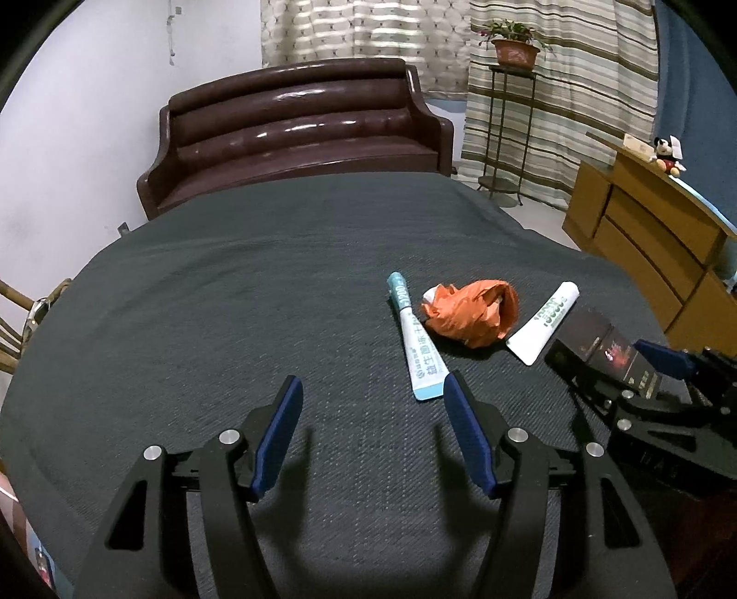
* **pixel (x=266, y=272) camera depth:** 23.0 cm
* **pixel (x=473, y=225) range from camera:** 31.8 cm
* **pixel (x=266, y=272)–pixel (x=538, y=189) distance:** 202.2 cm
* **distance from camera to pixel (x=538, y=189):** 159.7 cm
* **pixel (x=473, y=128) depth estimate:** 162.8 cm
